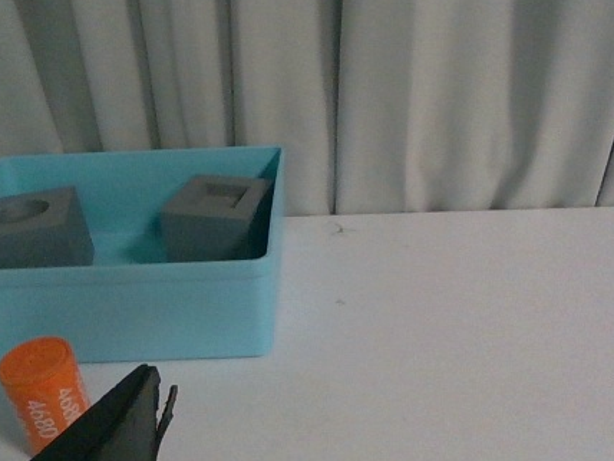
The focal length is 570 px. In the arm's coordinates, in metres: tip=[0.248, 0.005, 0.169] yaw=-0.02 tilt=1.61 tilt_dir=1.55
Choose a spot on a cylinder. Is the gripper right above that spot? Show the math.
Cylinder: pixel (43, 392)
Where the gripper would land: below the image
Error right in the image ≈ -0.191 m
Error up in the image ≈ 0.194 m
Image right, in the arm's axes = (cos(yaw), sin(yaw)) = (cos(-0.02), sin(-0.02)) = (1.000, -0.020)
Image up, in the arm's axes = (-sin(yaw), cos(yaw)) = (0.020, 1.000)
Move = error right · image right + error up · image up = -0.191 · (1.000, -0.020) + 0.194 · (0.020, 1.000) = (-0.187, 0.198) m
New position = tip + move = (0.248, 0.005) + (-0.187, 0.198) = (0.061, 0.203) m
Length of the move = √((-0.187)² + 0.198²) = 0.272 m
Lined up (within 0.02 m)? 0.272 ≥ 0.02, so no
